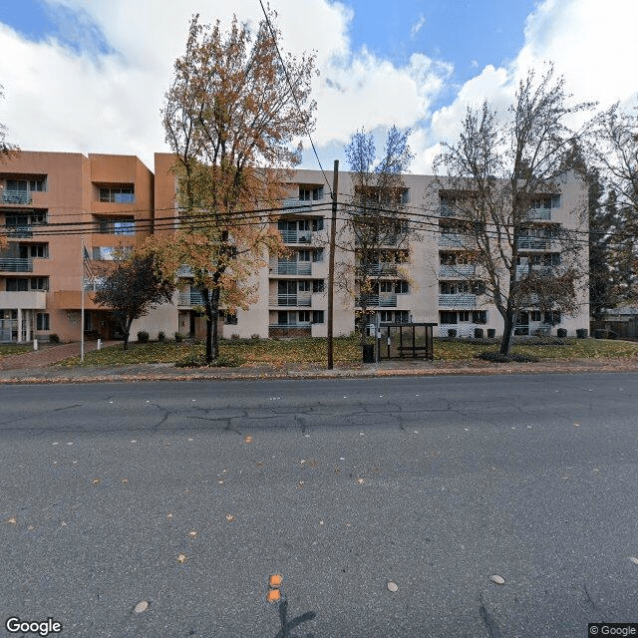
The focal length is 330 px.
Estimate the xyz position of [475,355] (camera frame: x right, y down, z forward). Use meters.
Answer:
(8.06, 1.88, 16.95)

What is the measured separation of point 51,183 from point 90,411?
26.1m

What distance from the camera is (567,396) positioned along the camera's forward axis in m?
8.27

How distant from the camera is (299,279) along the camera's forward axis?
27016mm

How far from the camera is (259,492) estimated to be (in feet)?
11.8

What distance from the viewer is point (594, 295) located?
32281mm

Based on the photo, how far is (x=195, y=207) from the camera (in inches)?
543

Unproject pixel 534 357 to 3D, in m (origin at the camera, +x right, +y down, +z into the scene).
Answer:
(10.43, 1.85, 15.84)

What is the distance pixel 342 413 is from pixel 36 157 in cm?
3153

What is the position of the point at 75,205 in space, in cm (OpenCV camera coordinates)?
(-1835, -852, 2469)

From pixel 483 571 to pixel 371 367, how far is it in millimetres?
11340

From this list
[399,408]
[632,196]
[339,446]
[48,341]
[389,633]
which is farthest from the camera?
[48,341]

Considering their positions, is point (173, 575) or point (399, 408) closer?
point (173, 575)

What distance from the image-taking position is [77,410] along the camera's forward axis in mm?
7309

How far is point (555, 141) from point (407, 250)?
29.8 ft

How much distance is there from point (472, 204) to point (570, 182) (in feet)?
65.0

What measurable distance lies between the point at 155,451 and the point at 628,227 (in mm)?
25593

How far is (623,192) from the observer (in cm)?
1870

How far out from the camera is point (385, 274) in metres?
22.1

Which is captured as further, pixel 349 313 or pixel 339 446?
pixel 349 313

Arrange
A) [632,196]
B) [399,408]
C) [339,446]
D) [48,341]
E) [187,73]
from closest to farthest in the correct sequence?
[339,446]
[399,408]
[187,73]
[632,196]
[48,341]

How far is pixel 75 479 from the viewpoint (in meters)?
3.93

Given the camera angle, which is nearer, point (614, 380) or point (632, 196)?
point (614, 380)
